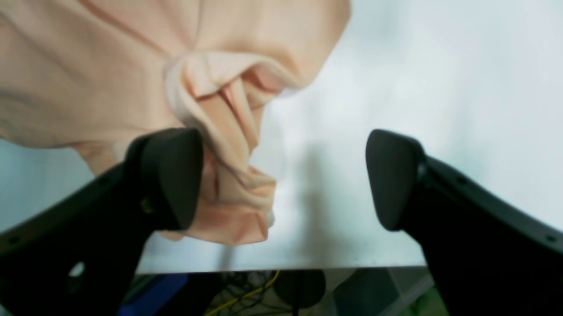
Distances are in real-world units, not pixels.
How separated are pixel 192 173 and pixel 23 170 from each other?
0.779 feet

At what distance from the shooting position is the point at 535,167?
16.4 cm

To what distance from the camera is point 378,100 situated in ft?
0.572

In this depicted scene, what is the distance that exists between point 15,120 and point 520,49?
0.383 metres

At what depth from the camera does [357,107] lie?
0.578ft

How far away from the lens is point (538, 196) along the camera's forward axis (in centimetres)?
16.5

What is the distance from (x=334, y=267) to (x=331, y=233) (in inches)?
1.10

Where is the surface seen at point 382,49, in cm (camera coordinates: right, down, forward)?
(7.2, -7.8, 17.1)

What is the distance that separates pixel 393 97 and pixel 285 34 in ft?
0.295

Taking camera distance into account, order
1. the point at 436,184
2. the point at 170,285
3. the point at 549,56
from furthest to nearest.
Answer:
the point at 170,285 > the point at 549,56 > the point at 436,184

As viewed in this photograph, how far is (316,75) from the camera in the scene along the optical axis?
6.99 inches

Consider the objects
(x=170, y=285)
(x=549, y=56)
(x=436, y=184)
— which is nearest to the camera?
(x=436, y=184)

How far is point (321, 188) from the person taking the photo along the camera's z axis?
0.182m

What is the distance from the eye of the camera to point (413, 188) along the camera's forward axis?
68mm

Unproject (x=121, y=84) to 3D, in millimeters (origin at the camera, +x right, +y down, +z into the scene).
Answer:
(-128, -58, 190)

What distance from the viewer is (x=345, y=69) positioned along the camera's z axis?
0.175 m

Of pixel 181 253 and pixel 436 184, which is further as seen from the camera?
pixel 181 253

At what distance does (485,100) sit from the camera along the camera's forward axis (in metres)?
0.166

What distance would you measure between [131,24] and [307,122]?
6.05 inches

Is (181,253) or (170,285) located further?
(170,285)

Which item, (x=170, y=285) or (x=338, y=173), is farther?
(x=170, y=285)

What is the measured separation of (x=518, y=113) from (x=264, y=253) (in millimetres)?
208

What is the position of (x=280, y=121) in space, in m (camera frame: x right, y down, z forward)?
(-0.001, -0.028, 0.184)
